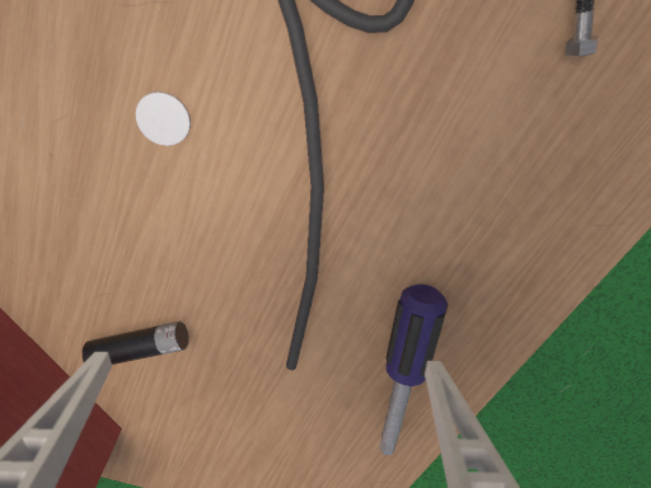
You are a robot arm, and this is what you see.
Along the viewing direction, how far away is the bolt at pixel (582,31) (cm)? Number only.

16.0

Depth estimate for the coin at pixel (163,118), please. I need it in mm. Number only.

182

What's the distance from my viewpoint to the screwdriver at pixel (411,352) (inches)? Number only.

8.5

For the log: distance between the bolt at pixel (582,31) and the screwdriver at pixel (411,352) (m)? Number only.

0.142

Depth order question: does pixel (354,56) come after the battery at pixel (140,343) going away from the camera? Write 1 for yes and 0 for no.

0

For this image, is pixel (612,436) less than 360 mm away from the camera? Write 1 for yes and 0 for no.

1

